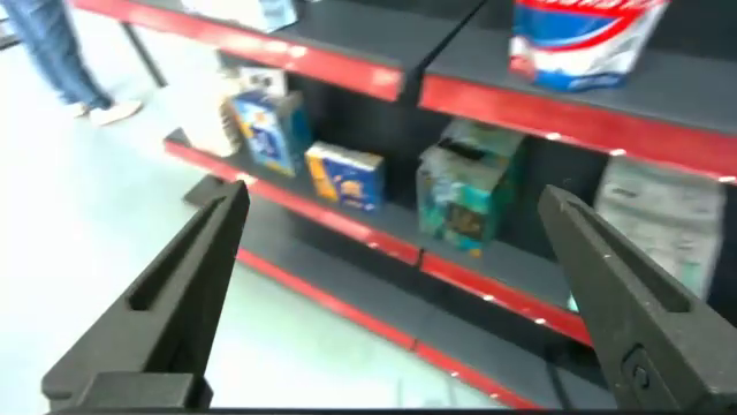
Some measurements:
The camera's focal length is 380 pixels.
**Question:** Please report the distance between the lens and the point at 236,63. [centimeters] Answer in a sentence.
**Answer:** Measured from the camera, the point at 236,63 is 91.6 cm away.

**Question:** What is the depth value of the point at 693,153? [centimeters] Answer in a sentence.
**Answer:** The point at 693,153 sits 35.0 cm from the camera.

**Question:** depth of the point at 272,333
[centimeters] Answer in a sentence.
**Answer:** From the viewpoint of this photo, the point at 272,333 is 111.4 cm away.

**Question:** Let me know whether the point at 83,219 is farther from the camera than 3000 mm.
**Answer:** nope

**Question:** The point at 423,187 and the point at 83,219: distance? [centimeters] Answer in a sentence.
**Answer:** The distance from the point at 423,187 to the point at 83,219 is 148.8 cm.

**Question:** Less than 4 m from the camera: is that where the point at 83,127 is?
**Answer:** yep

